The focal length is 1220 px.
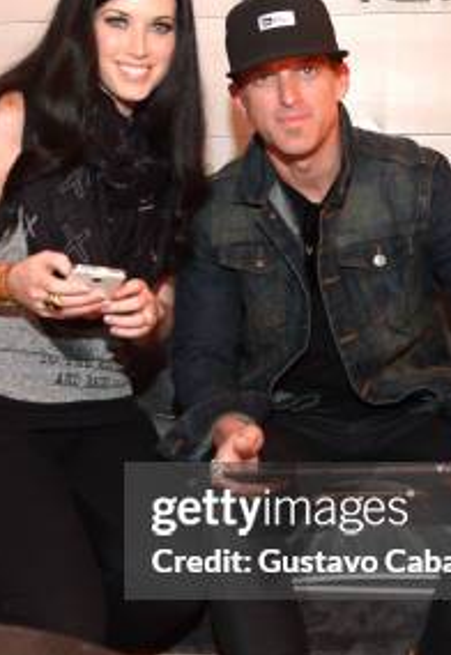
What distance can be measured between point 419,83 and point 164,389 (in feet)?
3.10

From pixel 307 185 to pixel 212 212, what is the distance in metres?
0.16

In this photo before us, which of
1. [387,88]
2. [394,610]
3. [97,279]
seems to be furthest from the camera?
[387,88]

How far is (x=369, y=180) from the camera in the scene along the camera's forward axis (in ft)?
6.66

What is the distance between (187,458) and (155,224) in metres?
0.40

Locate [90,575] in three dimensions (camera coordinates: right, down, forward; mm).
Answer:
(-183, 337, 1668)

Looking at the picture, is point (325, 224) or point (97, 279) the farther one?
point (325, 224)

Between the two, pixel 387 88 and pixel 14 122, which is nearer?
pixel 14 122

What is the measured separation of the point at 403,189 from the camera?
2.02 metres

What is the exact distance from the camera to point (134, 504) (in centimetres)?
182

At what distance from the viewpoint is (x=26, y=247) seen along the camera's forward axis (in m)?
1.90

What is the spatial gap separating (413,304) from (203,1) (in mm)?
1113

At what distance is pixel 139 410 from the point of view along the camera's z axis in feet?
6.56

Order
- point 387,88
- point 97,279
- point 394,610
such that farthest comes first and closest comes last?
point 387,88
point 394,610
point 97,279

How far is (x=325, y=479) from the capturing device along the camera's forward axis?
6.16 ft

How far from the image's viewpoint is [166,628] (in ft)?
6.09

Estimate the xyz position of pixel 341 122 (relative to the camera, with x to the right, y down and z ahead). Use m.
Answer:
(0.19, -0.34, 2.04)

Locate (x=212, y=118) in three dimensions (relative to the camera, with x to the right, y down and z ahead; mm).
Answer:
(-29, -486, 2826)

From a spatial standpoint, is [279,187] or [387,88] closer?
[279,187]

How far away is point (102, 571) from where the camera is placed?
180 centimetres

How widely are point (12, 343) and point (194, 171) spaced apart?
0.43 metres

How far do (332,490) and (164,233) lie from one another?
0.50 metres

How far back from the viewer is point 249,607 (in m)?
1.68
